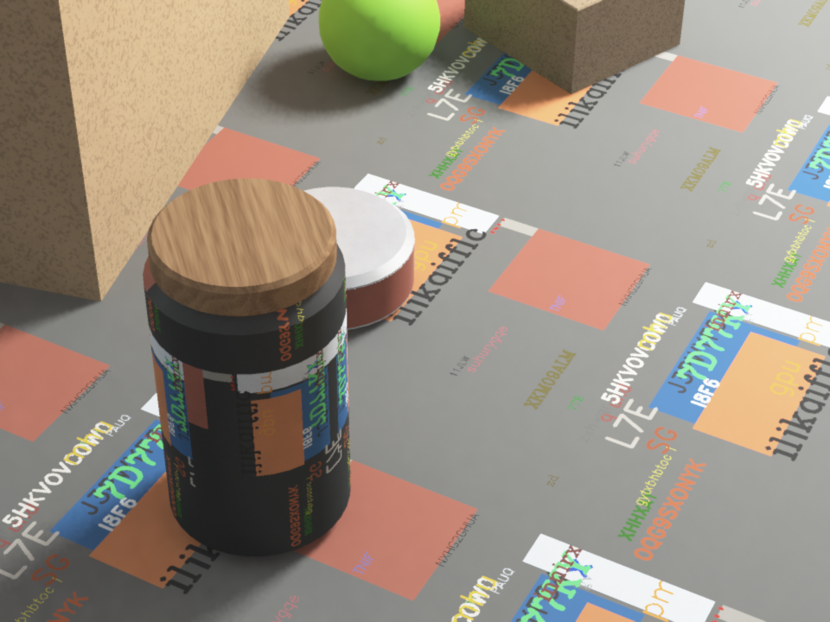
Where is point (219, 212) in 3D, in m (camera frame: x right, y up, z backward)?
(-0.079, 0.040, -0.711)

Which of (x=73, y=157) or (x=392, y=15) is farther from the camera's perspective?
(x=392, y=15)

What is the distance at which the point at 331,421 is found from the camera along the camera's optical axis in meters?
0.739

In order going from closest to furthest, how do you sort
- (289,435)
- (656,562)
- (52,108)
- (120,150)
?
(289,435) → (656,562) → (52,108) → (120,150)

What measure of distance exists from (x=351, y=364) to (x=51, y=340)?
15.3 centimetres

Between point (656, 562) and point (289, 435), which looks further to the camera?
point (656, 562)

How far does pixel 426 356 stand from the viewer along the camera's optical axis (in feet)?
2.875

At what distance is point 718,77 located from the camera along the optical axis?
3.533ft

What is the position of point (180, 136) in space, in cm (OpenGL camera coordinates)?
(-13.1, 9.7, -97.6)

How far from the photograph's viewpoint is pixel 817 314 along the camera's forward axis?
0.903 metres

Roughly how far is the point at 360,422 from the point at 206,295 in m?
0.181

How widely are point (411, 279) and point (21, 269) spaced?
0.664 ft

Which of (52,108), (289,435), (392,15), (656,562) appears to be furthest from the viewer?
(392,15)

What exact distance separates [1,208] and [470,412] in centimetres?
26.0

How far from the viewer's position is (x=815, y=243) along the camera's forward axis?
949 mm

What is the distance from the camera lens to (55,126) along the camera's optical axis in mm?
842

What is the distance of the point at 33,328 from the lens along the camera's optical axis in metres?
0.891

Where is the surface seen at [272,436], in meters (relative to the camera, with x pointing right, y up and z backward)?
(-0.058, -0.052, -0.721)

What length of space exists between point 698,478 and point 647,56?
14.32 inches

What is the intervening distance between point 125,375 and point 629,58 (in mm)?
396

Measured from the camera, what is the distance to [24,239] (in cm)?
89.5

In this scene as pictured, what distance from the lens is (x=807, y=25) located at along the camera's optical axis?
3.690ft
